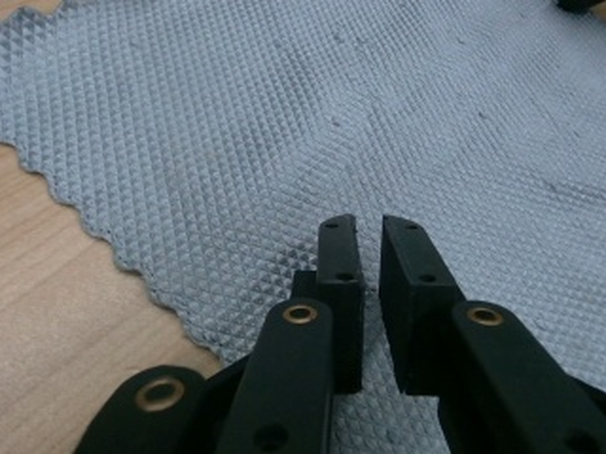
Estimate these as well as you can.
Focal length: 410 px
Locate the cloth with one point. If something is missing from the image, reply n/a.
x=400, y=122
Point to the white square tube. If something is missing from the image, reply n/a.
n/a
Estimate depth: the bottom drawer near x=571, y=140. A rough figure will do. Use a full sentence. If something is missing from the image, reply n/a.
n/a
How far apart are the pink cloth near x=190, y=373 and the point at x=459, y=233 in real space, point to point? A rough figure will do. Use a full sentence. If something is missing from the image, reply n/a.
n/a
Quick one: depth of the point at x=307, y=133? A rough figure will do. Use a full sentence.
Along the camera's viewing axis, the point at x=307, y=133 is 13 cm out.
